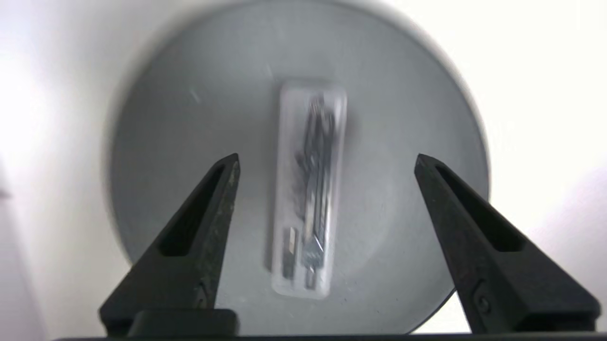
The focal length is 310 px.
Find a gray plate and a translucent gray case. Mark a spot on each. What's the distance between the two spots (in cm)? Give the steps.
Gray plate: at (189, 118), depth: about 19.1 cm
Translucent gray case: at (308, 189), depth: about 19.1 cm
Offset across the image: about 8.7 cm
Depth offset = 19.1 - 19.1 = 0.0 cm
Total distance = sqrt(offset across the image^2 + depth offset^2) = sqrt(8.7^2 + 0.0^2) = 8.7 cm
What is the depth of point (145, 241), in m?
0.203
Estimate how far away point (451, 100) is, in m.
0.160
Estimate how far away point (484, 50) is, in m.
0.174
